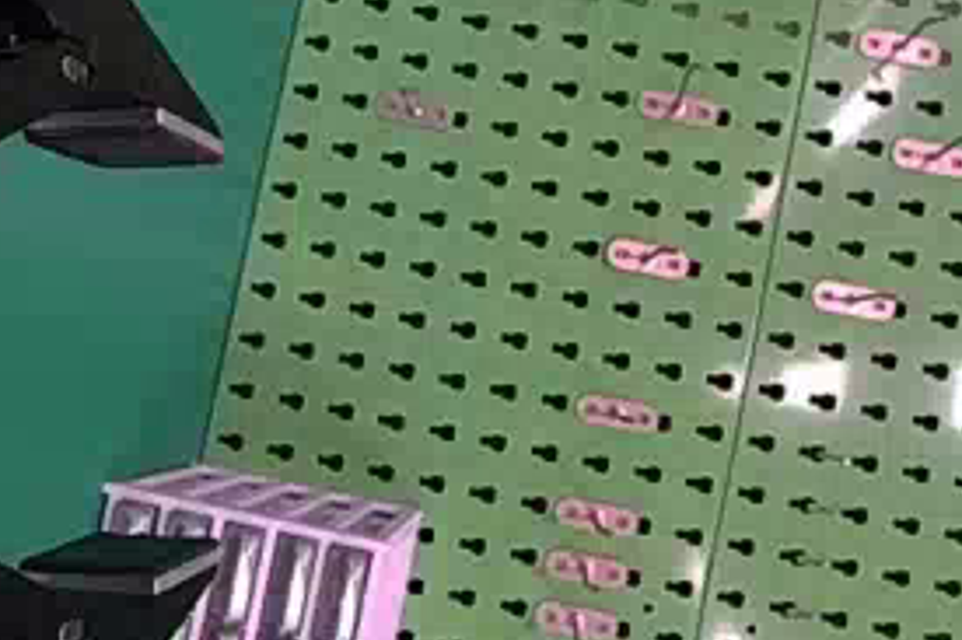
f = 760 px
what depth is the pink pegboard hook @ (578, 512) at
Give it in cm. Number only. 71.3
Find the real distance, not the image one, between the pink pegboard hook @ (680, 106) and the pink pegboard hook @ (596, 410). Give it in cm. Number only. 30.3
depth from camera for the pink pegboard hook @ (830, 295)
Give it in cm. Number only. 71.7
